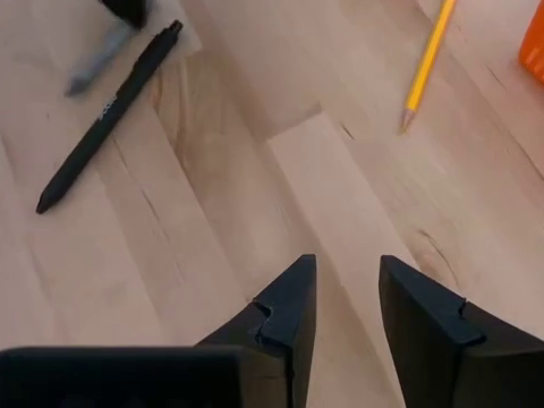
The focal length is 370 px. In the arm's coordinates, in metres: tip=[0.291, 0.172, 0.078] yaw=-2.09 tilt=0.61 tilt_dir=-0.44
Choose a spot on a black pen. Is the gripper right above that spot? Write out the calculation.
Black pen: at (154, 54)
Where the gripper would land: (345, 285)
Offset right in the image ≈ -0.119 m
Offset up in the image ≈ 0.142 m
Image right, in the arm's axes = (cos(yaw), sin(yaw)) = (cos(-2.09), sin(-2.09)) = (-0.496, -0.868)
Image up, in the arm's axes = (-sin(yaw), cos(yaw)) = (0.868, -0.496)
Move = offset right × image right + offset up × image up = -0.119 × (-0.496, -0.868) + 0.142 × (0.868, -0.496) = (0.182, 0.033) m
Target = tip + move = (0.291, 0.172) + (0.182, 0.033) = (0.473, 0.205) m
Distance to move = √(0.182² + 0.033²) = 0.185 m
Lined up (within 0.02 m)? 0.185 ≥ 0.02, so no
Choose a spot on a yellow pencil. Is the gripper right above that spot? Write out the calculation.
Yellow pencil: at (441, 24)
Where the gripper would land: (345, 285)
Offset right in the image ≈ 0.063 m
Offset up in the image ≈ 0.164 m
Image right, in the arm's axes = (cos(yaw), sin(yaw)) = (cos(-2.09), sin(-2.09)) = (-0.496, -0.868)
Image up, in the arm's axes = (-sin(yaw), cos(yaw)) = (0.868, -0.496)
Move = offset right × image right + offset up × image up = 0.063 × (-0.496, -0.868) + 0.164 × (0.868, -0.496) = (0.111, -0.136) m
Target = tip + move = (0.291, 0.172) + (0.111, -0.136) = (0.402, 0.036) m
Distance to move = √(0.111² + (-0.136)²) = 0.176 m
Lined up (within 0.02 m)? 0.176 ≥ 0.02, so no
